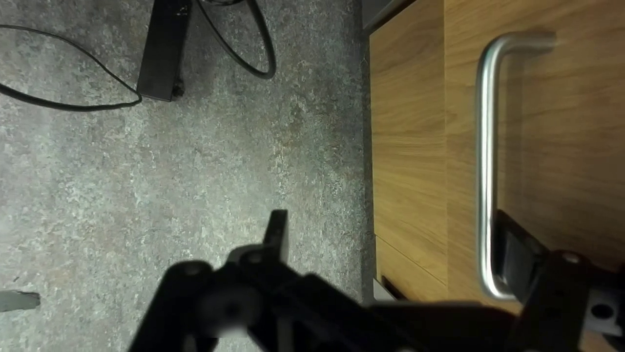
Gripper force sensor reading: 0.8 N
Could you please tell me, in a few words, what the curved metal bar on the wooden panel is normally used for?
Pulling a door or drawer open
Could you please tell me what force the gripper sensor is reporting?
The gripper force sensor is reporting 0.8 N.
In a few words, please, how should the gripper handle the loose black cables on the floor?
Avoid snagging or pulling them
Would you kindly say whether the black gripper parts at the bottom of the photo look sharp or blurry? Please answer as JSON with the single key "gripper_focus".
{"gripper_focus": "blurry"}
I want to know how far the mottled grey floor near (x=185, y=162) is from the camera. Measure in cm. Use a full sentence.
The camera sees the mottled grey floor near (x=185, y=162) at a depth of 85.4 cm.
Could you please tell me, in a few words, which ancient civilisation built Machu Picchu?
The Inca civilisation
